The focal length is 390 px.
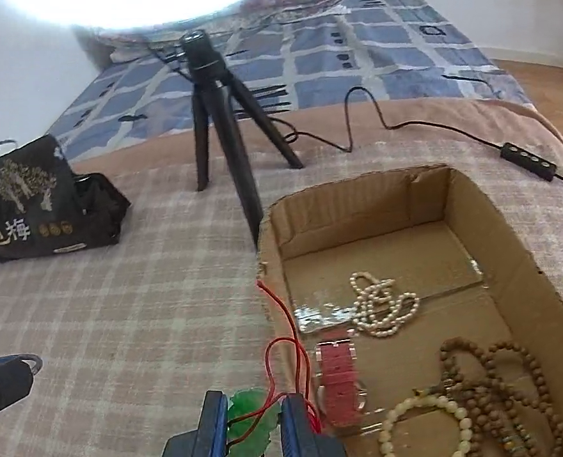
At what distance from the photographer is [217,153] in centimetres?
49.6

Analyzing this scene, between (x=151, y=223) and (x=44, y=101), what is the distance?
69.7cm

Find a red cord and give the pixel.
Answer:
(301, 365)

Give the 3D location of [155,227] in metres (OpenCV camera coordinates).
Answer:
(-0.137, -0.003, 0.414)

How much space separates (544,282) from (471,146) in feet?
0.827

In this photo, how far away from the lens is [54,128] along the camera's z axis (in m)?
0.834

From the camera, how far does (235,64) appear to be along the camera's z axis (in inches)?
31.42

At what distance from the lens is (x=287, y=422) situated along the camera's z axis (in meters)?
0.096

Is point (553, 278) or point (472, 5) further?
point (472, 5)

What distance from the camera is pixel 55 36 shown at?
2.851ft

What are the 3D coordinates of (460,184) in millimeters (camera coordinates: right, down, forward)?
(146, -41, 299)

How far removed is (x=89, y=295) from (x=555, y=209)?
1.582 feet

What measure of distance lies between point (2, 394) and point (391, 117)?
49.8cm

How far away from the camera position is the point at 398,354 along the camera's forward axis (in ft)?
0.840

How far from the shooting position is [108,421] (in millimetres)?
257

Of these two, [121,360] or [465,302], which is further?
[121,360]

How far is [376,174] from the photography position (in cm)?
30.7

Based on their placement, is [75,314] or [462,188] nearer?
[462,188]
